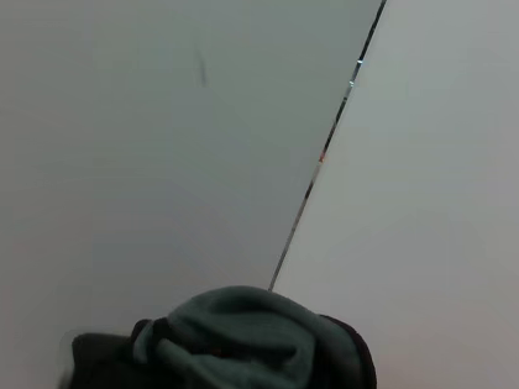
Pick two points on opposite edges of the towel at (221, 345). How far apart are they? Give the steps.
Real span ≈ 22.0 cm
Edges: (72, 345), (366, 345)
Apparent span = 366 − 72 = 294 px
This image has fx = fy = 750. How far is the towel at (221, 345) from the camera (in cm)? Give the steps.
Depth = focal length × real span ÷ apparent span = 750 × 22.0 ÷ 294 = 56.1 cm
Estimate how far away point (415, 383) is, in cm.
61.6
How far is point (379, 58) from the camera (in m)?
0.766
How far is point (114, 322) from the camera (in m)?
0.735
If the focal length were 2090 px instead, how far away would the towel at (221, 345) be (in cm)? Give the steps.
Depth = focal length × real span ÷ apparent span = 2090 × 22.0 ÷ 294 = 156.4 cm
